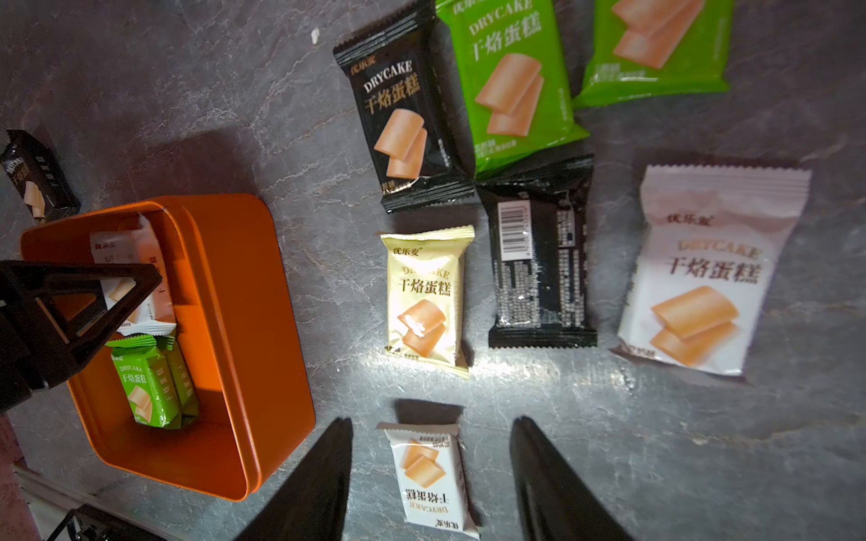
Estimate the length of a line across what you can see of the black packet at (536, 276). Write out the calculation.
Physical size ≈ 8.3 cm
Opposite edges: (535, 169), (538, 347)
Apparent size = √((538 − 535)² + (347 − 169)²) = 178 px
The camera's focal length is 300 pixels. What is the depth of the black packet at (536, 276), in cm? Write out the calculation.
Depth = focal length × physical size ÷ apparent size = 300 × 8.3 ÷ 178 = 14.0 cm
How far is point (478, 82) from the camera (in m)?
0.139
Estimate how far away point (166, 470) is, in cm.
23.4
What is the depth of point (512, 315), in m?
0.156
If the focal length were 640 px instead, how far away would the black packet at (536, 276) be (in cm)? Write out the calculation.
Depth = focal length × physical size ÷ apparent size = 640 × 8.3 ÷ 178 = 29.8 cm
